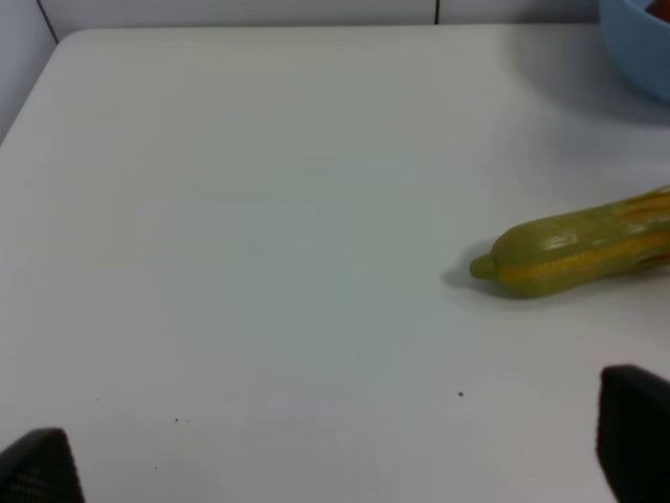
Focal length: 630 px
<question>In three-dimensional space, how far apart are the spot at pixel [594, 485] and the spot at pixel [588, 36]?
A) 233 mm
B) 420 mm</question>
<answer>B) 420 mm</answer>
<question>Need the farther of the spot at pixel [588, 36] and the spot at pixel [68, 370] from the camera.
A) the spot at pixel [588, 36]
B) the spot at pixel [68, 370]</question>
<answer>A) the spot at pixel [588, 36]</answer>
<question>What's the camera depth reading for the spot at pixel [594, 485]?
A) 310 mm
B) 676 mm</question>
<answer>A) 310 mm</answer>
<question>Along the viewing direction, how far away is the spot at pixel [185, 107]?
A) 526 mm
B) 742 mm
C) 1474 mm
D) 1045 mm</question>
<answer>A) 526 mm</answer>
